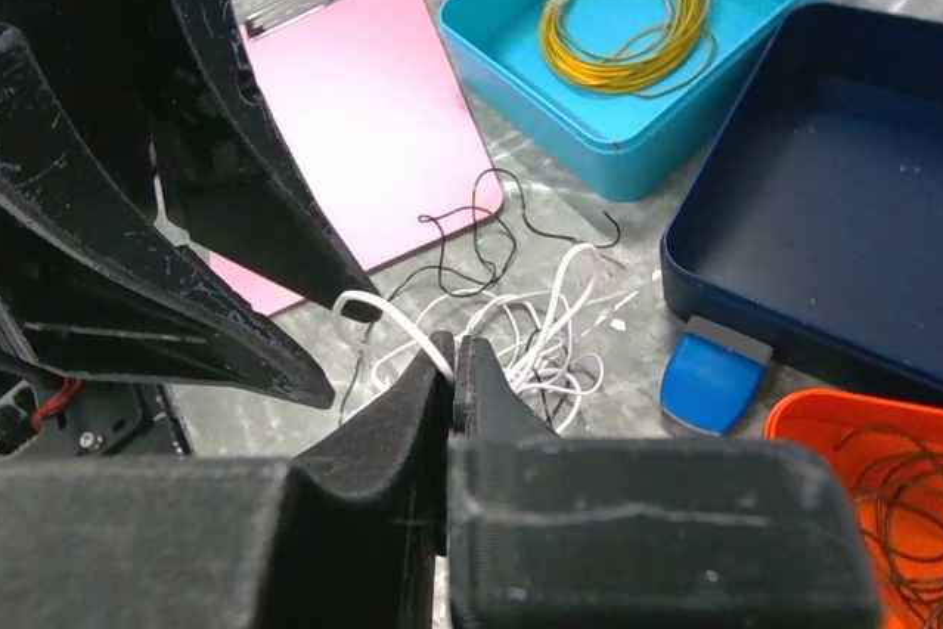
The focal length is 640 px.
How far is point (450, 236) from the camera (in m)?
0.418
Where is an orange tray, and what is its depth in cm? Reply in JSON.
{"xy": [816, 415], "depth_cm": 30.1}
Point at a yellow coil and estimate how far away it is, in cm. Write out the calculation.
Location: (620, 74)
Opposite edges: (542, 18), (706, 18)
Apparent span = 706 - 542 = 164 px
Real span ≈ 11.3 cm
Distance = focal length × real span / apparent span = 640 × 11.3 / 164 = 44.1 cm
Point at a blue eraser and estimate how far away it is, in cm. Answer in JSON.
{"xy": [716, 366], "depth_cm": 31.6}
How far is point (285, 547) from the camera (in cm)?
3.4
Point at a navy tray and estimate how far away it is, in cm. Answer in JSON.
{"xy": [881, 238], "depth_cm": 34.0}
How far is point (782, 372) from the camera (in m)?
0.326
